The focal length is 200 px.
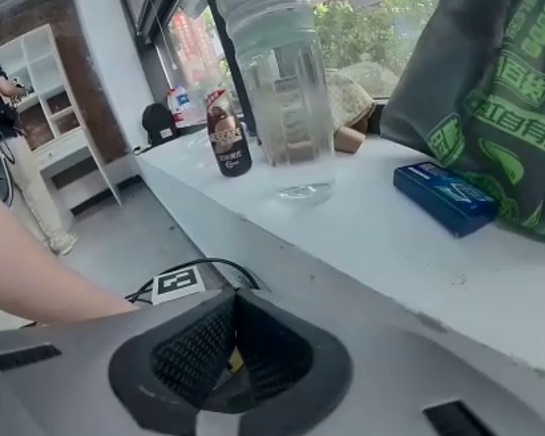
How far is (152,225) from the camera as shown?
107.5 cm

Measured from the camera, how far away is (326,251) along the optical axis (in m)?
0.16

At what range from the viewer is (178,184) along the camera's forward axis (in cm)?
40.2

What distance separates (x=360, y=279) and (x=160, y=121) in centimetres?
125.8

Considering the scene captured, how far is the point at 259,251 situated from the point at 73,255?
151.4 centimetres

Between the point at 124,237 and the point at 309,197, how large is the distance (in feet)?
4.12

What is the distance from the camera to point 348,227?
0.563ft

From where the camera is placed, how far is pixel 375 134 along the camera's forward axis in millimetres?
331

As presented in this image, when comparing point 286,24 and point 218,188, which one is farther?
point 218,188

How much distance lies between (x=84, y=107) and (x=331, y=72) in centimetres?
246.5

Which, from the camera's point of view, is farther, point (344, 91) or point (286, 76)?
point (344, 91)

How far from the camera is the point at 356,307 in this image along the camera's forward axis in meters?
0.15

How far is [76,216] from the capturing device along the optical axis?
1573 millimetres

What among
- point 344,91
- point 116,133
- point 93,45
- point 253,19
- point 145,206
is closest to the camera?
point 253,19

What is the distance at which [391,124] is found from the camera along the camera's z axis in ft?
0.73

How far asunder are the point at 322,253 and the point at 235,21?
199mm

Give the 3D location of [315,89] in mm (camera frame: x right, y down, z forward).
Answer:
(41, -108, 151)

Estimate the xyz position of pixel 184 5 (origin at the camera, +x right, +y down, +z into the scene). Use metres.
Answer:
(-0.333, -0.881, 0.503)

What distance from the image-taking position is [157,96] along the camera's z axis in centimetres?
96.9

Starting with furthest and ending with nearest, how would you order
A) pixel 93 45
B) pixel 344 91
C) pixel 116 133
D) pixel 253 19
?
pixel 116 133, pixel 93 45, pixel 344 91, pixel 253 19

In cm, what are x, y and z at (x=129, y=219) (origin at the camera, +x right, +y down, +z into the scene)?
(-100.3, 4.1, 120.3)

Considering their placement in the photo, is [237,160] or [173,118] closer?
[237,160]

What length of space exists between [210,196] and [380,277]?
233 mm
